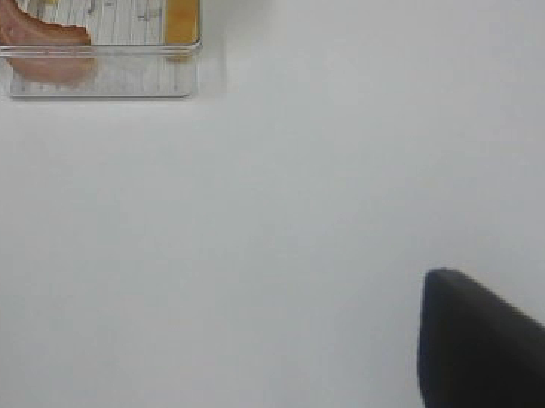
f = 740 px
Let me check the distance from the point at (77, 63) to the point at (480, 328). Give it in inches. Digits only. 14.8
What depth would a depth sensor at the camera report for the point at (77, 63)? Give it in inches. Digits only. 17.1
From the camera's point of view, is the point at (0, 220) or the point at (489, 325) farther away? point at (0, 220)
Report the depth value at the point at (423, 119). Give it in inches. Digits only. 18.4
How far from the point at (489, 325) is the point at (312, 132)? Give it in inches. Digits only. 14.1
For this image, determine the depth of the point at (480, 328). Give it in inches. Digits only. 4.1
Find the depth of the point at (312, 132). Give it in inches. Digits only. 18.0
